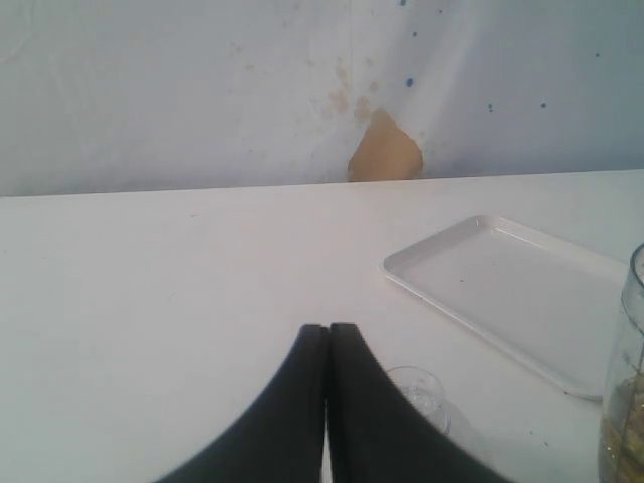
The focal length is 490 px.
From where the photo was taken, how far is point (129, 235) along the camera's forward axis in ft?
2.02

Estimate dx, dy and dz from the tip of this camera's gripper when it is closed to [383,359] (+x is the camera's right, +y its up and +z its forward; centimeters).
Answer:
(4.8, -7.7, 26.6)

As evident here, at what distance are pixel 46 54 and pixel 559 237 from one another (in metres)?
0.69

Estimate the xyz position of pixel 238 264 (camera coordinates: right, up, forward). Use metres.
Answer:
(-0.088, -0.048, 0.534)

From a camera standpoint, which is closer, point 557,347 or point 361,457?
point 361,457

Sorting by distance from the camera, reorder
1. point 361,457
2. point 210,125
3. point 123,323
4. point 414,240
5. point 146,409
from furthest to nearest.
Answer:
point 210,125
point 414,240
point 123,323
point 146,409
point 361,457

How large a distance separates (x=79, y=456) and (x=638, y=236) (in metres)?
0.55

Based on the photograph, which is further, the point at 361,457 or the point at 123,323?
the point at 123,323

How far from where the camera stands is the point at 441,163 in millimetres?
739

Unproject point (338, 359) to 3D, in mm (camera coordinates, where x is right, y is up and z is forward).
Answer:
(4, -27, 96)

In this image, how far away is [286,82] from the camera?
700mm

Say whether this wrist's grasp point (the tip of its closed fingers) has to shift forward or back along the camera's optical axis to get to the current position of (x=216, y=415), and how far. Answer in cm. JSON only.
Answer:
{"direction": "forward", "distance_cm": 22.8}

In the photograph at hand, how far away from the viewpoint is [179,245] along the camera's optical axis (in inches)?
22.99

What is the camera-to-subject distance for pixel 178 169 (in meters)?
0.76

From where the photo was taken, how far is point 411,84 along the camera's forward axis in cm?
68.7

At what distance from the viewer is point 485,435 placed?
318 mm

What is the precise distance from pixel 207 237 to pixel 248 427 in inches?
21.14

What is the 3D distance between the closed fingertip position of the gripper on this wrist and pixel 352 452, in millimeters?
52

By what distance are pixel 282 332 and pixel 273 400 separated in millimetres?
351

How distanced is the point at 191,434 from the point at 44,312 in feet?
0.76

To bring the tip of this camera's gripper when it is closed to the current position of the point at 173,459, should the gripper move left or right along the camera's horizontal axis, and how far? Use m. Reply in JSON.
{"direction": "left", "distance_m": 0.095}

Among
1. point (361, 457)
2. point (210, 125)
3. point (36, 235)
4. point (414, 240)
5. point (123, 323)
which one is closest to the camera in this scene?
point (361, 457)

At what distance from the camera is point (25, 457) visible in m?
0.33

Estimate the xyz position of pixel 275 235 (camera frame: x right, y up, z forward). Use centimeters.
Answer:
(-5.4, -2.0, 59.0)

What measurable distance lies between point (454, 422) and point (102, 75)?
0.62 meters

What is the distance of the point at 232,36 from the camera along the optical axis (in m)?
0.67

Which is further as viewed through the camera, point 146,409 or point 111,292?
point 111,292
